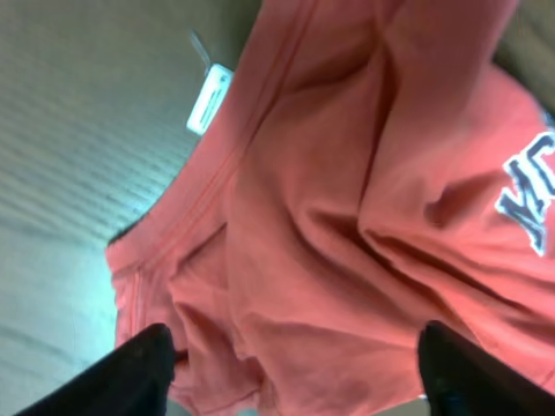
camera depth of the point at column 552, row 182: 19.7 centimetres
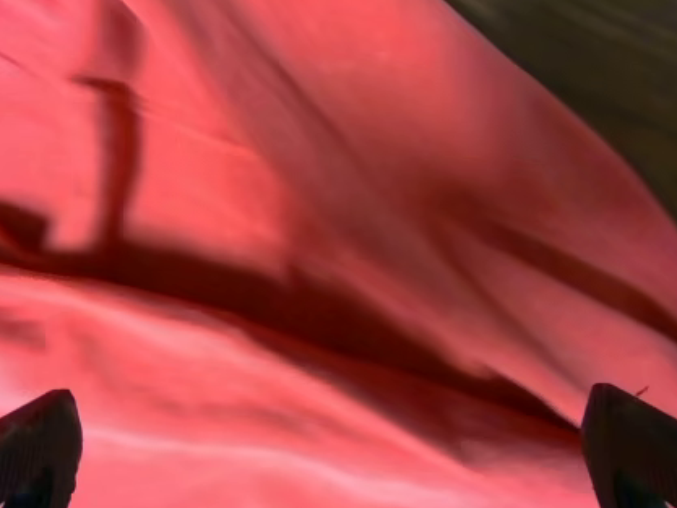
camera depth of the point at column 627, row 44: 19.4 centimetres
